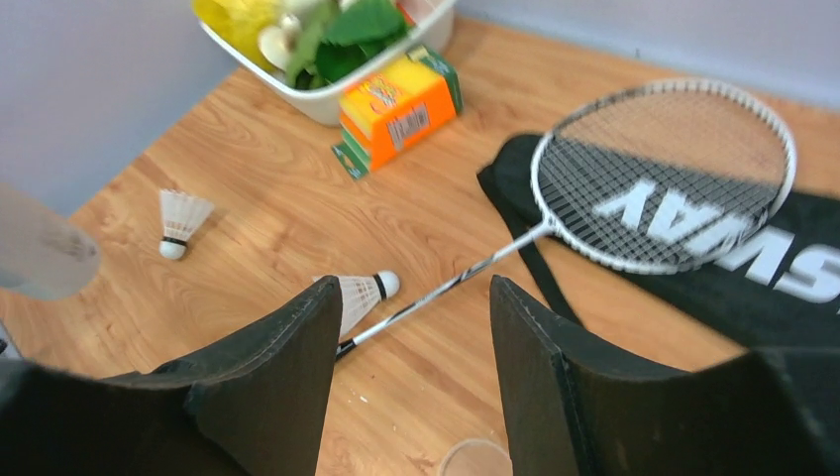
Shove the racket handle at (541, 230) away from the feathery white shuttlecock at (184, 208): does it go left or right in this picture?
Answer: right
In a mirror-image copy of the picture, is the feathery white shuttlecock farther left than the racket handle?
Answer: no
